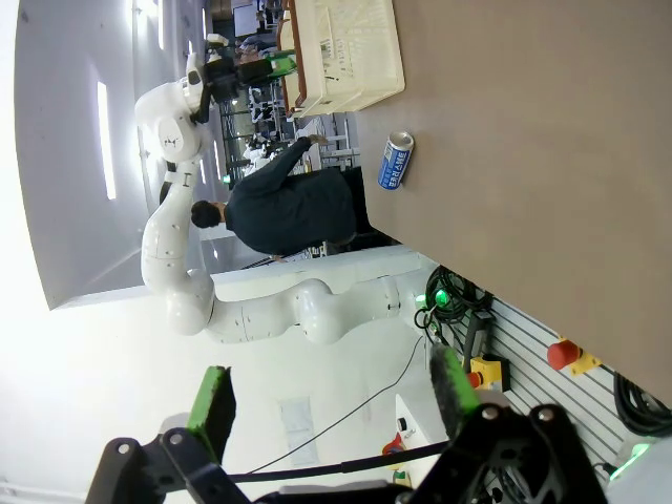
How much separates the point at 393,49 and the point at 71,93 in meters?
2.739

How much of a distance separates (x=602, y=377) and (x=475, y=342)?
1.188ft

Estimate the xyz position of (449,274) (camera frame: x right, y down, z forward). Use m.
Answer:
(0.280, 0.038, 0.895)

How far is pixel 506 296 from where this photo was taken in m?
0.486

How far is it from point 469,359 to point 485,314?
11.1cm

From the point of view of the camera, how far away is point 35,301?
1.780m

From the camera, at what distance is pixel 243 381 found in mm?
2012

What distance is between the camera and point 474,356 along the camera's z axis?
0.797m

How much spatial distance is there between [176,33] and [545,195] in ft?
19.700

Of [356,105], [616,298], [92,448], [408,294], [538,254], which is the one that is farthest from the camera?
[92,448]

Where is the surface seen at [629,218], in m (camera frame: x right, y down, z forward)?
(0.259, -0.035, 0.259)

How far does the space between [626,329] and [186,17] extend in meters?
6.841

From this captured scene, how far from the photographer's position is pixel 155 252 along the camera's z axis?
0.823 m

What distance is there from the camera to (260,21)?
5880 millimetres

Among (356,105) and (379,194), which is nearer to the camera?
(356,105)

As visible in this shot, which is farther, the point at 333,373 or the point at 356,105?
the point at 333,373

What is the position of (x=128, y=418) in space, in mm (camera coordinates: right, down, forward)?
(-1295, 996, 1962)

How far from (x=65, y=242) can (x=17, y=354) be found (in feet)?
2.836

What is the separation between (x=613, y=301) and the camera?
290mm

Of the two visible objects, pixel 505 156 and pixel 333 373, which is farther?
pixel 333 373

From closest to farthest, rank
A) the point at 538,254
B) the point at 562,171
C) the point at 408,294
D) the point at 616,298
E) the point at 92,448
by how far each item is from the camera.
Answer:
1. the point at 616,298
2. the point at 562,171
3. the point at 538,254
4. the point at 408,294
5. the point at 92,448

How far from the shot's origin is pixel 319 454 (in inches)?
85.79

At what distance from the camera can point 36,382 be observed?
6.003 feet
